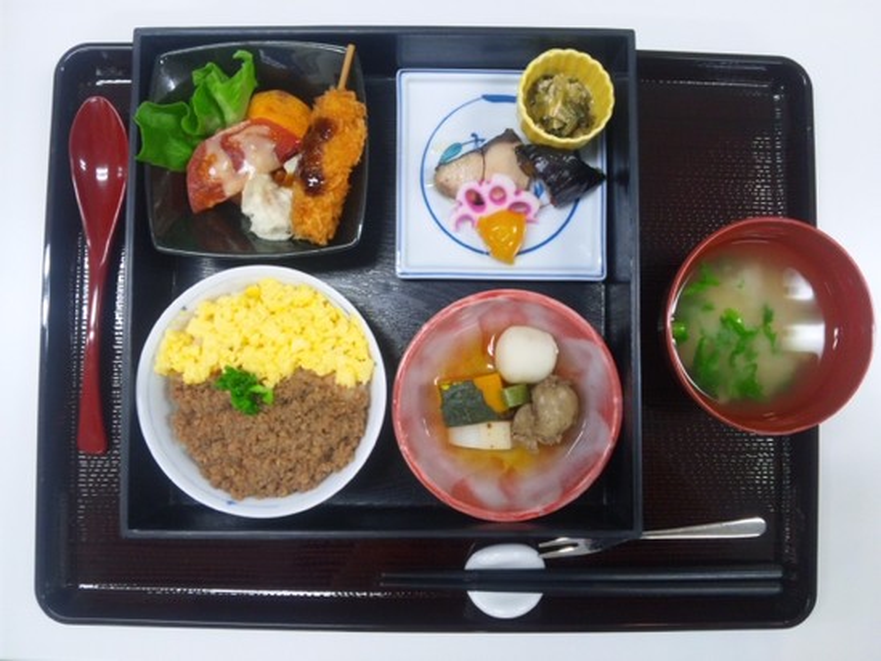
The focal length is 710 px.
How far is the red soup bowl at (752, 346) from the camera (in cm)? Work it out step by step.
Edge pixels: (771, 216), (771, 435)
Actual size across the view ≈ 11.5 cm
Size in pixels = 435 − 216 = 219 px
Distance = focal length × actual size / size in pixels = 710 × 11.5 / 219 = 37.3 cm
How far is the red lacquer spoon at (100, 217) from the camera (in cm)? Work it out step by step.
Edge pixels: (98, 95), (98, 455)
Actual size across the view ≈ 19.9 cm
Size in pixels = 455 − 95 = 360 px
Distance = focal length × actual size / size in pixels = 710 × 19.9 / 360 = 39.2 cm
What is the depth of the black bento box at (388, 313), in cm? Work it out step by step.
Edge pixels: (129, 284), (641, 284)
Actual size across the view ≈ 27.3 cm
Size in pixels = 641 − 129 = 512 px
Distance = focal length × actual size / size in pixels = 710 × 27.3 / 512 = 37.9 cm
